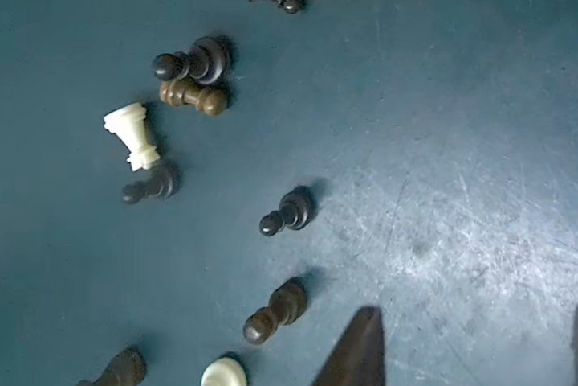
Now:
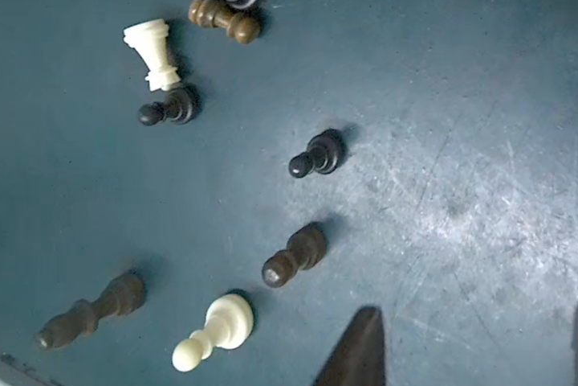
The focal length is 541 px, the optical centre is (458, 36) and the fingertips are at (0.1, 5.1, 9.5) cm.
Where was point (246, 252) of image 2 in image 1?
[234, 315]
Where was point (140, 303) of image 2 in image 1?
[140, 378]
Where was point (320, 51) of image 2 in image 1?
[283, 114]
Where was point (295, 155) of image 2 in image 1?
[266, 214]
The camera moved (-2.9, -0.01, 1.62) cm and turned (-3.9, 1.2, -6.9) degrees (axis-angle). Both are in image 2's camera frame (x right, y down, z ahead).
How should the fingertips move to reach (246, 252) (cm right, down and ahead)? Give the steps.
In image 1: (234, 315)
Lens distortion: small
Corrected for the turn = (234, 315) rotated by (3.9, -1.2, 6.9) degrees = (198, 244)
Disparity in x = 198 - 246 = -48 px
Pixels from centre = 198 - 458 = -260 px
Depth = (focal length * move right - pixels from centre * move ahead) / disparity = (541 * (-2.9) - (-260) * 1.62) / (-48) = (-1568.9 - (-421.2)) / (-48) = -1147.7 / (-48) = 23.9 cm
Right of the camera ≈ -9.5 cm
Down from the camera ≈ 9.0 cm
From the fingertips = (right, down, depth) - fingertips = (-9.5, 9.0, 23.9) - (0.1, 5.1, 9.5) = (-9.6, 3.9, 14.4) cm
Would the fingertips close on that exact spot? no
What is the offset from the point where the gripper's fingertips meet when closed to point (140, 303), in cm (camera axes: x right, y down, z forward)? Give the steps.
In image 1: (140, 378)
Lens distortion: small
Corrected for the turn = (140, 378) rotated by (3.9, -1.2, 6.9) degrees = (101, 293)
Disparity in x = 101 - 140 = -39 px
Pixels from centre = 101 - 458 = -357 px
Depth = (focal length * move right - pixels from centre * move ahead) / disparity = (541 * (-2.9) - (-357) * 1.62) / (-39) = (-1568.9 - (-578.34)) / (-39) = -990.56 / (-39) = 25.4 cm
Right of the camera ≈ -15.0 cm
Down from the camera ≈ 11.7 cm
From the fingertips = (right, down, depth) - fingertips = (-15.0, 11.7, 25.4) - (0.1, 5.1, 9.5) = (-15.1, 6.6, 15.9) cm
Would the fingertips close on that exact spot? no
